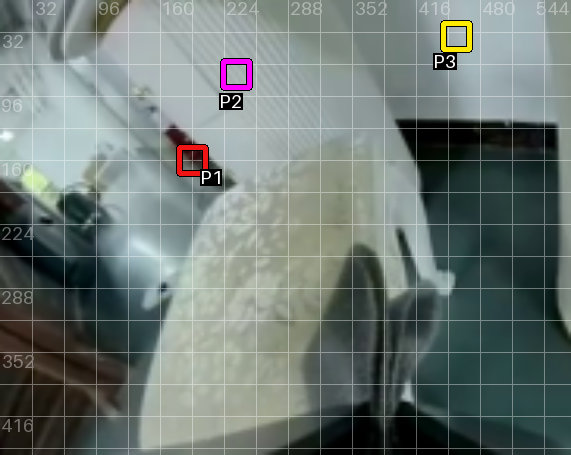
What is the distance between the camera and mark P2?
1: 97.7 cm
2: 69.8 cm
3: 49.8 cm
3: 49.8 cm
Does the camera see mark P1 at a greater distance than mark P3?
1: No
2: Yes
2: Yes
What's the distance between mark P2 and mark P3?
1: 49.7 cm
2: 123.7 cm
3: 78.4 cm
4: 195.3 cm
1: 49.7 cm
